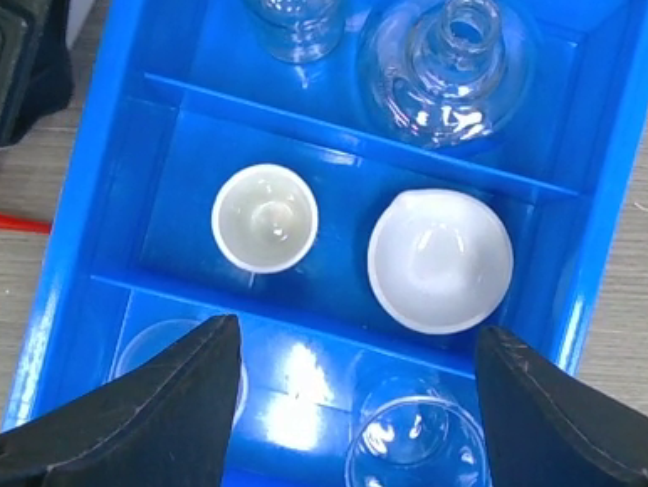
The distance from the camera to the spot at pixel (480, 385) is 13.8 cm.
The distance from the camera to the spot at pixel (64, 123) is 32.8 cm.
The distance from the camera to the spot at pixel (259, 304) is 29.9 cm.
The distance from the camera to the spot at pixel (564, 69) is 31.3 cm.
